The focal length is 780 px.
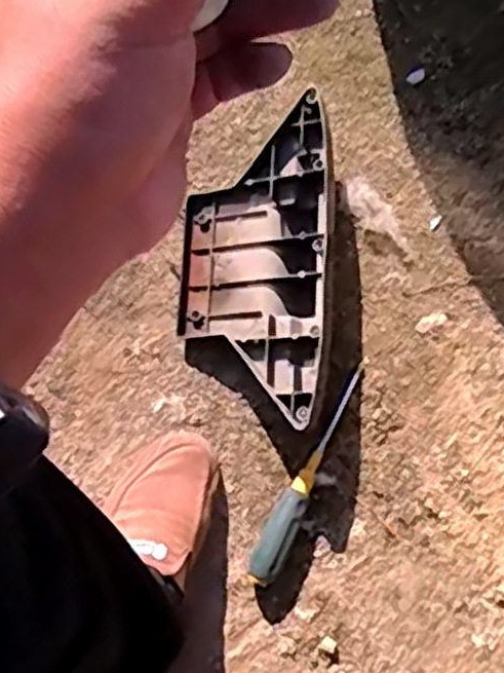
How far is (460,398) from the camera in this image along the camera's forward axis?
0.75 metres

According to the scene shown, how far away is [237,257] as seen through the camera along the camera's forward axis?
784 mm

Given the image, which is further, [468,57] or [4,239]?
[468,57]

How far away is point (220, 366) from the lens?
30.72 inches

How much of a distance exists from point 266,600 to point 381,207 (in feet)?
1.31

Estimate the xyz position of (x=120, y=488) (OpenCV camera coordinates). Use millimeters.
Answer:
(-122, 142, 736)

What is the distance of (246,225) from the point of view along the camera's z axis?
0.79 metres

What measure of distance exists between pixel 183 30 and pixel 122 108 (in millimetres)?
29

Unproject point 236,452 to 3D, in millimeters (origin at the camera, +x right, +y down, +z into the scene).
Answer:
(-15, 113, 761)

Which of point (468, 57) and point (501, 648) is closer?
point (501, 648)

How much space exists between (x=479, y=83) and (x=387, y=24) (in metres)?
0.12

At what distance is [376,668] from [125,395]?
34.8 centimetres

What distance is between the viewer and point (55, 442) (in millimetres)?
774

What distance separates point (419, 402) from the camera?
0.75 meters

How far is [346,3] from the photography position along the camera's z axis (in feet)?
2.77

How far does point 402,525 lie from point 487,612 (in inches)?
4.19

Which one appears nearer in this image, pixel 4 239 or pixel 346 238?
pixel 4 239

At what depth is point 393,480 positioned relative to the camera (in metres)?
0.74

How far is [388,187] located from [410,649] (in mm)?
449

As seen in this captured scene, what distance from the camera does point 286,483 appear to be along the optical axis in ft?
2.46

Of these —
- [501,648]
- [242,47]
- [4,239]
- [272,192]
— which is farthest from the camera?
[272,192]

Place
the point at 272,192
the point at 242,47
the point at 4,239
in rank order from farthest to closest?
the point at 272,192, the point at 242,47, the point at 4,239

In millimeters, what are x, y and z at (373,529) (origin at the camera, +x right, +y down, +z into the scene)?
(114, 181, 729)
